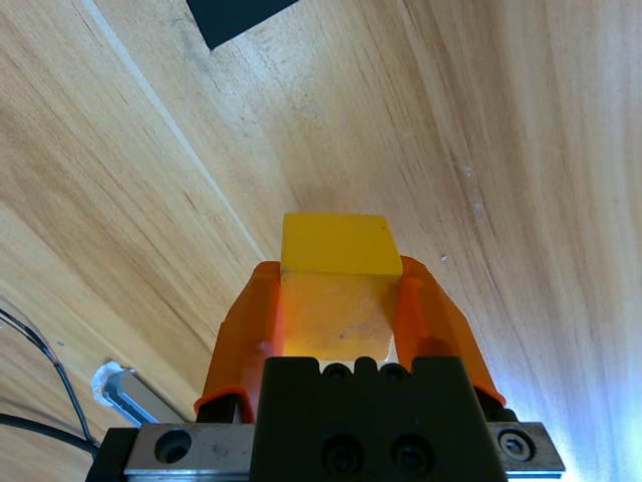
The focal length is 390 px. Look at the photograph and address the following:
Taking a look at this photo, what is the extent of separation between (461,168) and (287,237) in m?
0.084

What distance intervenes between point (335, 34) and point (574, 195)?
12.3cm

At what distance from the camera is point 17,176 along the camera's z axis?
0.168 m

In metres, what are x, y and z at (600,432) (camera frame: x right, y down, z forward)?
(0.194, 0.126, 0.269)

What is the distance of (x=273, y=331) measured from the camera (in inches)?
4.18

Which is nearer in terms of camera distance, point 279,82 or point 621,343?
point 279,82

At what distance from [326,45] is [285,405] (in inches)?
4.84

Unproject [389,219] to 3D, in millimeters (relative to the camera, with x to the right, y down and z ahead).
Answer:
(31, -14, 179)

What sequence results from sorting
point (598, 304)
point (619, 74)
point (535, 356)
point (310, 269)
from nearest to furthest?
point (310, 269) < point (619, 74) < point (598, 304) < point (535, 356)

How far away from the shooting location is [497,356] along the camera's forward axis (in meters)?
0.228

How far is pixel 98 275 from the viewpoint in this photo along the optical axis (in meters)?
0.196

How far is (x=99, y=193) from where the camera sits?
0.172 m

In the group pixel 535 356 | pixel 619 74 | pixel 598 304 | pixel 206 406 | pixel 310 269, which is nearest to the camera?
pixel 206 406

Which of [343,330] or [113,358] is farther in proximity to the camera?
[113,358]

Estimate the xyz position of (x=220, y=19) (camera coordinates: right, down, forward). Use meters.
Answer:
(-0.035, -0.080, 0.136)

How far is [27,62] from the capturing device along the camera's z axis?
5.65 inches

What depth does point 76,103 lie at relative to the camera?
0.497 feet

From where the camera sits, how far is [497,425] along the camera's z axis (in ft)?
0.262

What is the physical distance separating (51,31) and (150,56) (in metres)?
0.034

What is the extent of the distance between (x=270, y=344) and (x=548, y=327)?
181 millimetres

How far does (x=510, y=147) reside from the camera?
0.160m

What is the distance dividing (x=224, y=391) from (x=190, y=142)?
10.9 cm

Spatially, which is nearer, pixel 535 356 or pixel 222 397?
pixel 222 397
